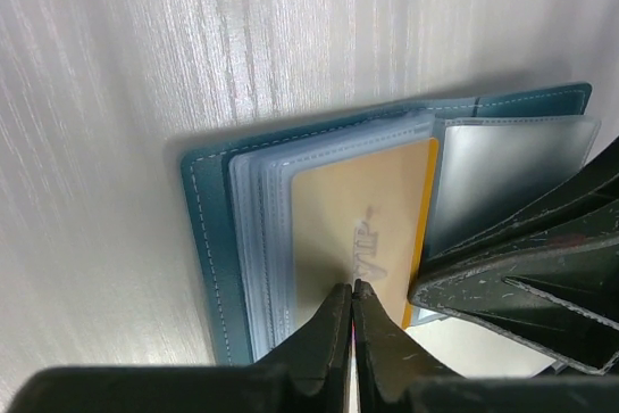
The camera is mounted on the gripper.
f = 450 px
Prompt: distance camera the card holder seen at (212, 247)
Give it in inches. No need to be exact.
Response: 5

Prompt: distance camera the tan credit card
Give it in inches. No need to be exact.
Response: 6

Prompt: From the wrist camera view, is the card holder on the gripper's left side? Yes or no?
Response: Yes.

